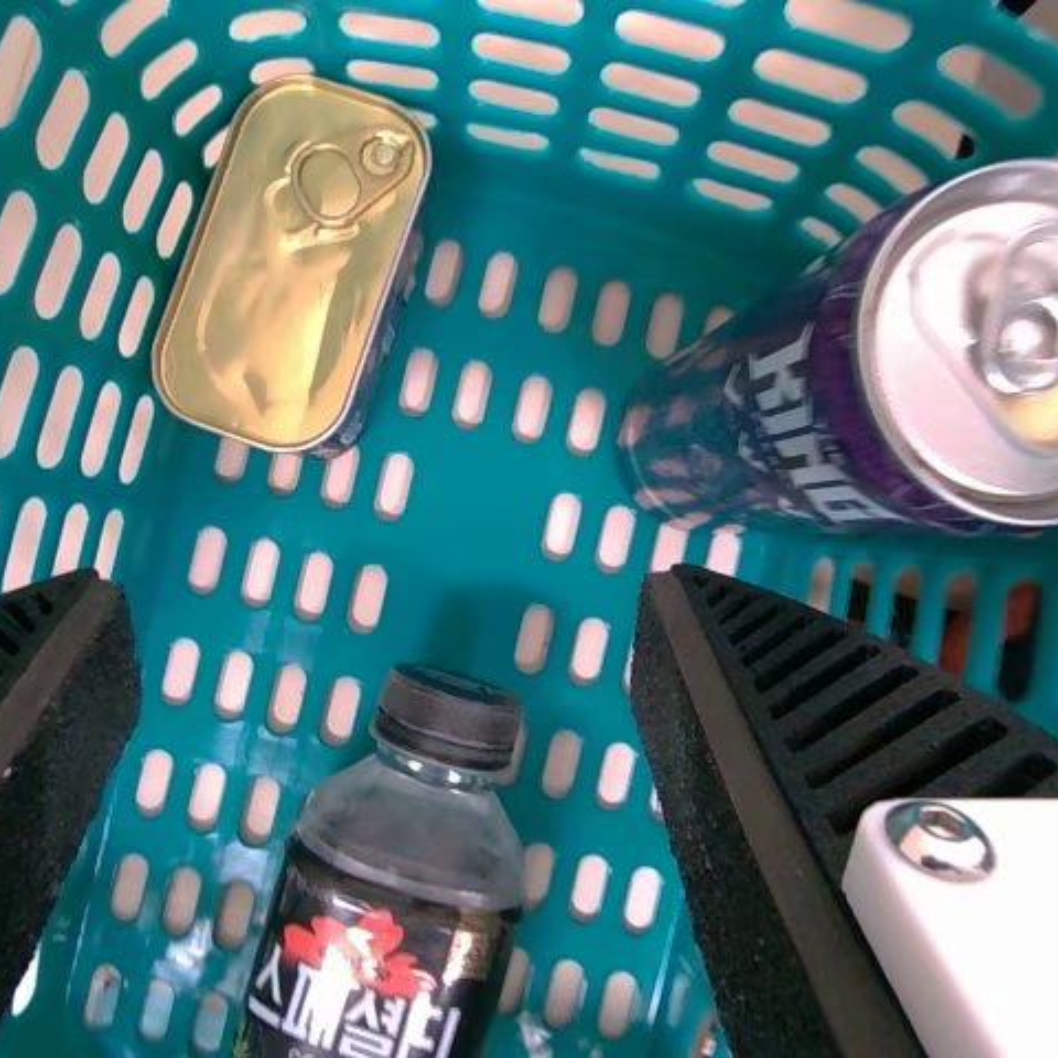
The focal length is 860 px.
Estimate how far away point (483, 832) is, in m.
0.227
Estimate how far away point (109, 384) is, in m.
0.229
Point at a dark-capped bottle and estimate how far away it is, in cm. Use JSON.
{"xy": [378, 937], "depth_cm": 20.9}
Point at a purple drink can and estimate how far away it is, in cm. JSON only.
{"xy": [904, 355], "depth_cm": 13.1}
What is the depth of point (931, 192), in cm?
12.9
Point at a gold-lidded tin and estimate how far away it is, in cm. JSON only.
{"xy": [292, 265], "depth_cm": 23.4}
